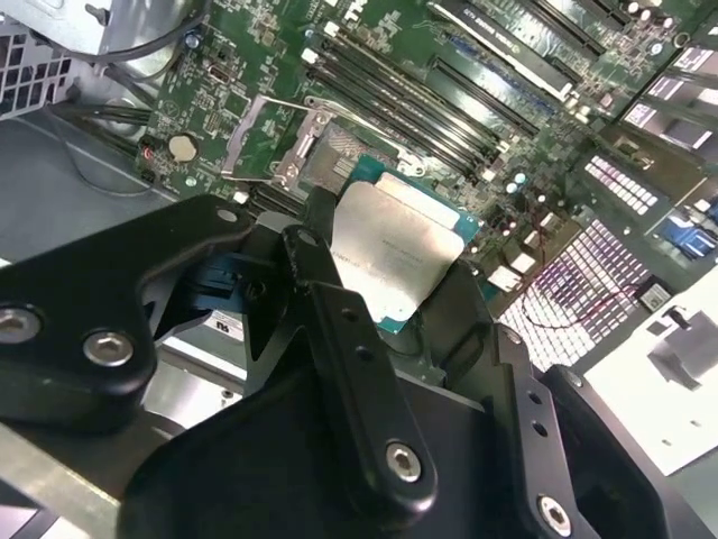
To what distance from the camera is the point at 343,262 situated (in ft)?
0.48

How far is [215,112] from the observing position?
1.062 feet

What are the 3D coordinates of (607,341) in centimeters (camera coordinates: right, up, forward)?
(13.7, -4.1, 24.2)

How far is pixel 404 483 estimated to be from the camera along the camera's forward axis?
0.06 meters

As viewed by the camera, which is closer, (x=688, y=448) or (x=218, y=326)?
(x=218, y=326)

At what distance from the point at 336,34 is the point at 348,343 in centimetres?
25.7

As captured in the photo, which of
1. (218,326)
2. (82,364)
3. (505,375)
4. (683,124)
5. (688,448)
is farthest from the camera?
(688,448)

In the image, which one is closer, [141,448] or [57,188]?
[141,448]

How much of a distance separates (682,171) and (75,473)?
28.9cm

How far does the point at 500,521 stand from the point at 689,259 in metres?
0.22

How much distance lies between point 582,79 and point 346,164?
0.17m

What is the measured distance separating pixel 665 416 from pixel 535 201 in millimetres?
332

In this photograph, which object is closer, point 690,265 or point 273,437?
point 273,437

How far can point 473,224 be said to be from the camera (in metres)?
0.14

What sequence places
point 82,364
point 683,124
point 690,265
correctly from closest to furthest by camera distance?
point 82,364
point 690,265
point 683,124

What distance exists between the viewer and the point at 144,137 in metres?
0.33

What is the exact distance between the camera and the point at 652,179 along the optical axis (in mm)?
255

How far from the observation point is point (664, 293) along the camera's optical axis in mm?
221

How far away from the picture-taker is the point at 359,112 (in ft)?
1.05

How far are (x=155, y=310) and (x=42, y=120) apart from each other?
1.097ft

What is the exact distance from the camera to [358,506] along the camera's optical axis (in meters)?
0.06

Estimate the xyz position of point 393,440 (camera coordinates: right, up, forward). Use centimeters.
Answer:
(0.5, -2.5, 6.4)

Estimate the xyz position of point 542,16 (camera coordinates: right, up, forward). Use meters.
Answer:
(0.119, 0.161, 0.282)
